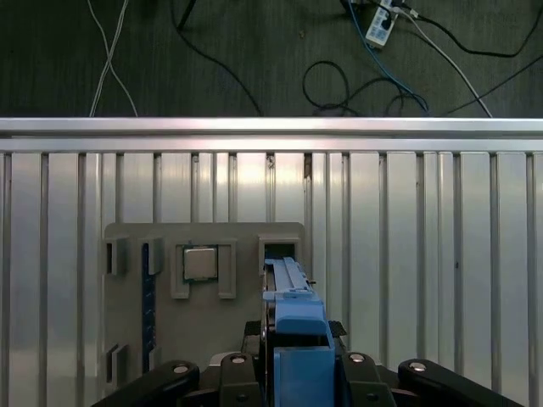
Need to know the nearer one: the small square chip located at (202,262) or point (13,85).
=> small square chip located at (202,262)
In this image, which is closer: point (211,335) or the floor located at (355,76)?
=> point (211,335)
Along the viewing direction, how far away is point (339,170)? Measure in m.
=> 0.36
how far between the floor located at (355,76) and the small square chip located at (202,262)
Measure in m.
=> 1.09
